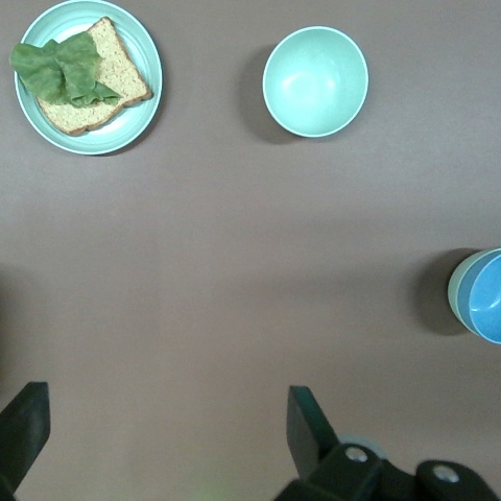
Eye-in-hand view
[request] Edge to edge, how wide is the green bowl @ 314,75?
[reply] 0.135 meters
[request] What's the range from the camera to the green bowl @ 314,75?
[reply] 0.554 meters
